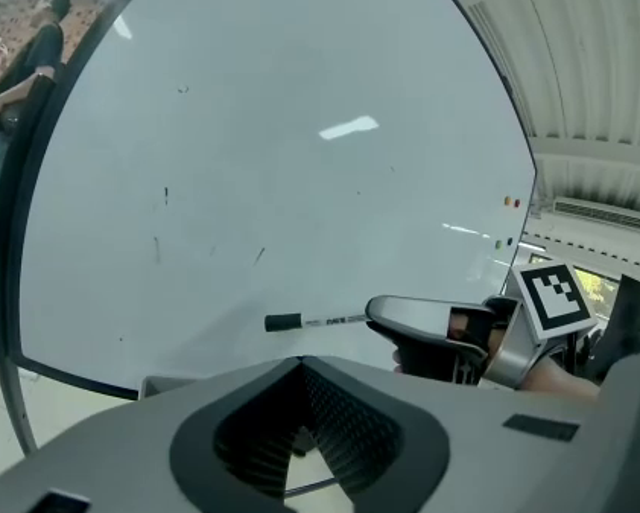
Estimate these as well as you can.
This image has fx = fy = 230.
Q: Find the distance between pixel 339,253 and the camera. Report lengths in mm.
A: 317 mm
Q: Which is farther out, pixel 187,361 or pixel 508,248?
A: pixel 508,248
Q: Say whether pixel 297,288 is located less than 200 mm from the camera that shot this.
A: no
Q: Taking pixel 145,256 as the closer one, how much farther is pixel 318,223, in mm?
A: 87 mm
Q: For this image, determine the depth of pixel 254,151. Report lengths in mm.
A: 225 mm
Q: What distance is there between pixel 508,248 and pixel 187,361, in mm?
A: 956 mm
